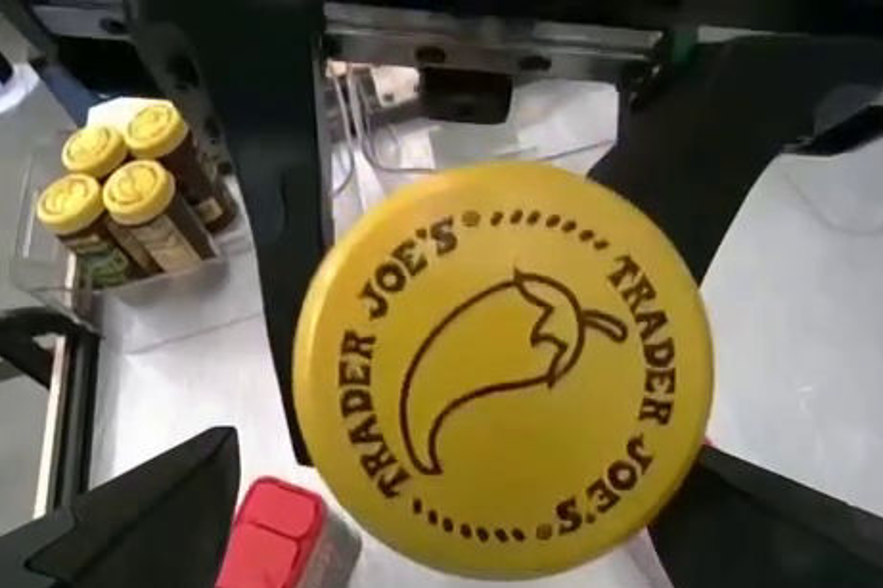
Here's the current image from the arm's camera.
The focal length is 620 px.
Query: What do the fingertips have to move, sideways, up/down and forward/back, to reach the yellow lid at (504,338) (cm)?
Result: 0.4 to the right, 3.2 up, 2.9 back
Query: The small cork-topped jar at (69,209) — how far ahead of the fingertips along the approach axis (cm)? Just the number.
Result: 35.4
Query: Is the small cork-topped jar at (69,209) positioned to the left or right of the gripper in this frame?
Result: left
